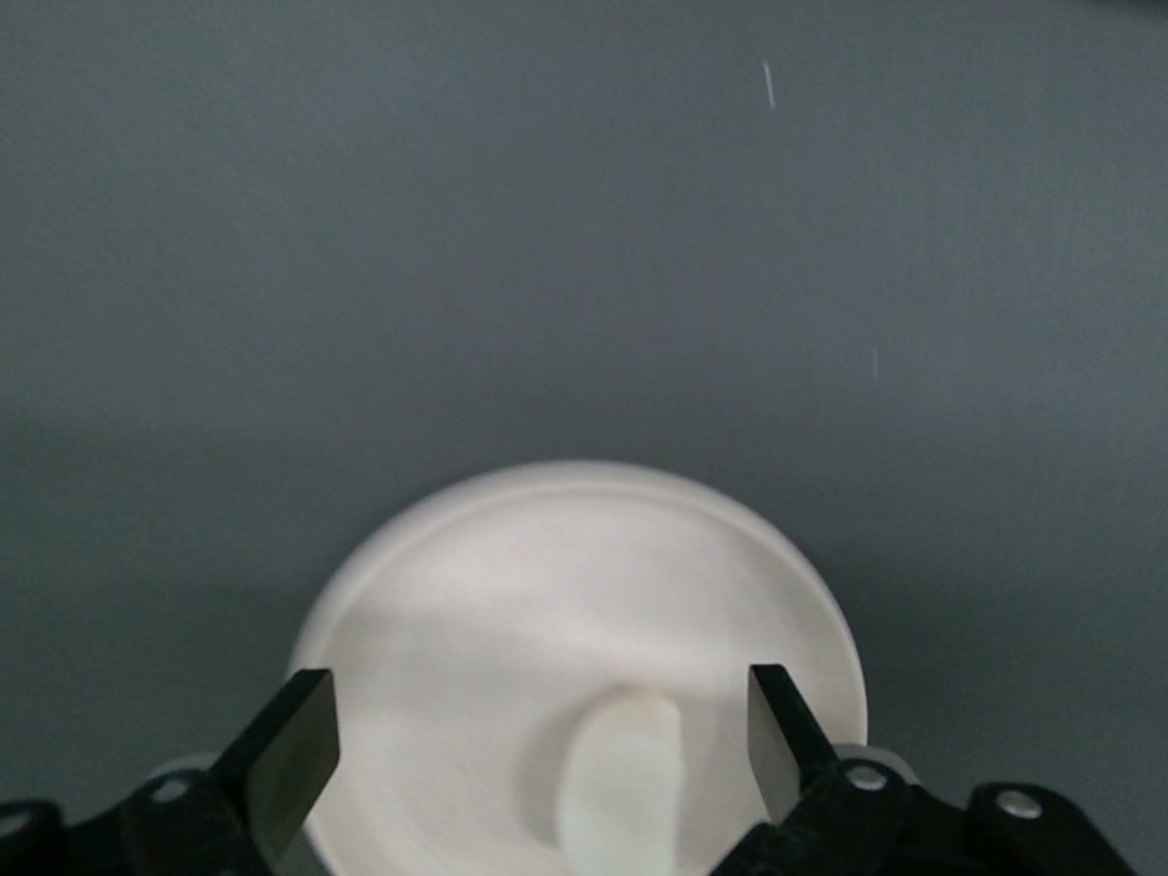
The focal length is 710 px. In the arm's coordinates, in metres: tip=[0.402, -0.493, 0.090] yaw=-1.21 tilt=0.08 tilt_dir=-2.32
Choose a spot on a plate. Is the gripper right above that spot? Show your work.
Plate: at (477, 584)
Spot straight below the gripper: (552, 578)
Offset right in the picture ≈ -0.027 m
Offset up in the picture ≈ -0.001 m
Picture right, in the arm's axes = (cos(yaw), sin(yaw)) = (cos(-1.21), sin(-1.21)) = (0.353, -0.936)
Picture up, in the arm's axes = (-sin(yaw), cos(yaw)) = (0.936, 0.353)
Move = offset right · picture right + offset up · picture up = -0.027 · (0.353, -0.936) + (-0.001) · (0.936, 0.353) = (-0.010, 0.025) m
Target = tip + move = (0.402, -0.493) + (-0.010, 0.025) = (0.392, -0.468) m
Length of the move = √((-0.010)² + 0.025²) = 0.027 m
Lined up (within 0.02 m)? 0.027 ≥ 0.02, so no
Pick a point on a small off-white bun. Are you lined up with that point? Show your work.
Small off-white bun: at (621, 787)
Spot straight below the gripper: (552, 578)
Offset right in the picture ≈ 0.024 m
Offset up in the picture ≈ -0.086 m
Picture right, in the arm's axes = (cos(yaw), sin(yaw)) = (cos(-1.21), sin(-1.21)) = (0.353, -0.936)
Picture up, in the arm's axes = (-sin(yaw), cos(yaw)) = (0.936, 0.353)
Move = offset right · picture right + offset up · picture up = 0.024 · (0.353, -0.936) + (-0.086) · (0.936, 0.353) = (-0.072, -0.053) m
Target = tip + move = (0.402, -0.493) + (-0.072, -0.053) = (0.330, -0.546) m
Length of the move = √((-0.072)² + (-0.053)²) = 0.089 m
Lined up (within 0.02 m)? 0.089 ≥ 0.02, so no
